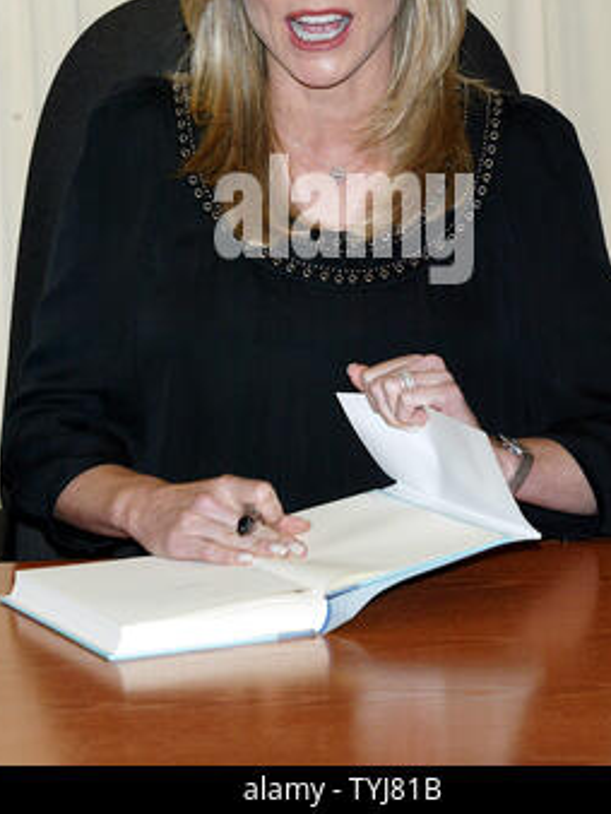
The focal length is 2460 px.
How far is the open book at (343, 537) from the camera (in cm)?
156.2
